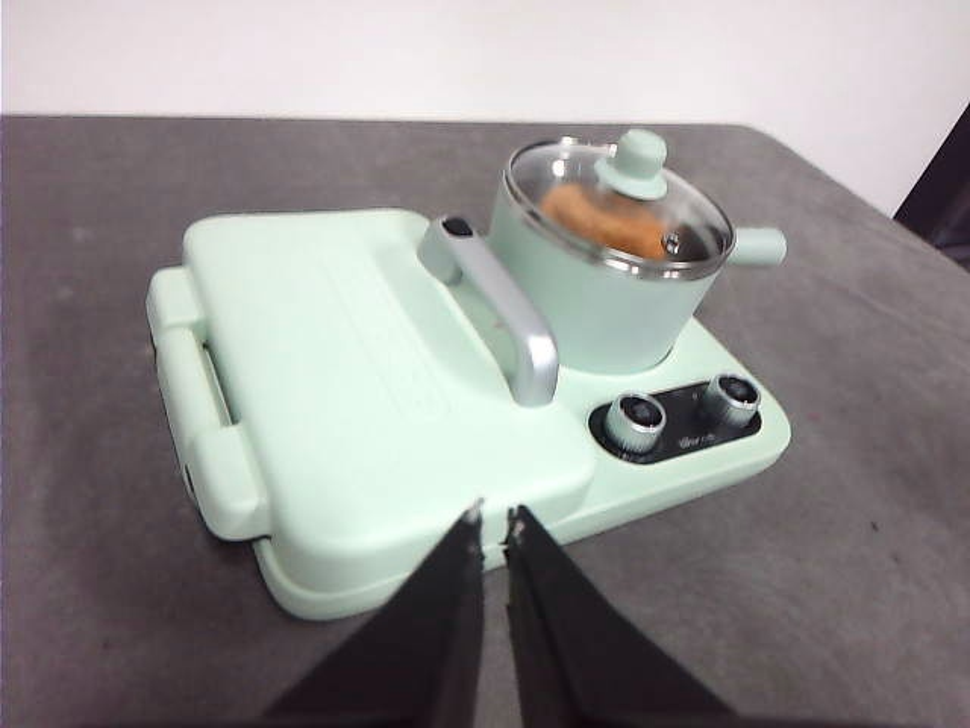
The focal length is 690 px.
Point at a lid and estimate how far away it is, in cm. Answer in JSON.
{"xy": [608, 200], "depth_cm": 44.1}
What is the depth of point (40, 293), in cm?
46.0
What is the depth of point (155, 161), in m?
0.604
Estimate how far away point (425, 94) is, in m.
0.805
